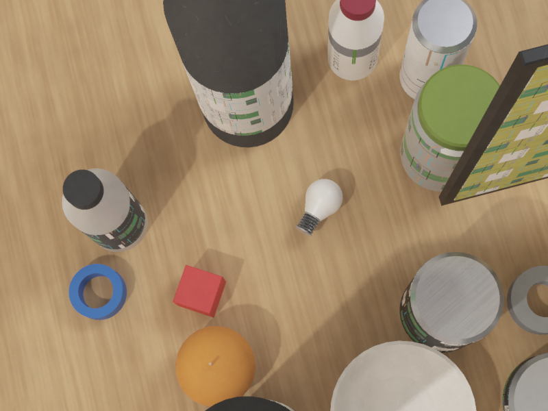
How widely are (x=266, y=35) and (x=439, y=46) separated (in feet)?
0.562

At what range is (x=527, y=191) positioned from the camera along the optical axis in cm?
87.4

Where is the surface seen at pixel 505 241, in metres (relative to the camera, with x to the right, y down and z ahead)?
(0.212, 0.033, 0.865)

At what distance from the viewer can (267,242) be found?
875 mm

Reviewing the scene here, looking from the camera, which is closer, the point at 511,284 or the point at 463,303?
the point at 463,303

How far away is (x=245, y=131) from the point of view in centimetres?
84.3

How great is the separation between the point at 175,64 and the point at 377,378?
13.98 inches

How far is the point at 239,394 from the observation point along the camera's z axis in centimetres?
80.4

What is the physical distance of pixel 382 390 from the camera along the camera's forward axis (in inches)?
32.97

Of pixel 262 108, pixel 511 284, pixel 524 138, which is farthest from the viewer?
pixel 511 284

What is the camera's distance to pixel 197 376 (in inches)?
31.14

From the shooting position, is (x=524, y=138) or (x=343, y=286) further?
(x=343, y=286)

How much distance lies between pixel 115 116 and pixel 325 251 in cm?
24.0

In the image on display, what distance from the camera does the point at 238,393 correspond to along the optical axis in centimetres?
80.2

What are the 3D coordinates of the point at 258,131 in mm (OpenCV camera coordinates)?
(-14, -67, 853)

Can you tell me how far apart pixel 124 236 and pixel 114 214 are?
57 mm

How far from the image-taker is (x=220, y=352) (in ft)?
2.603
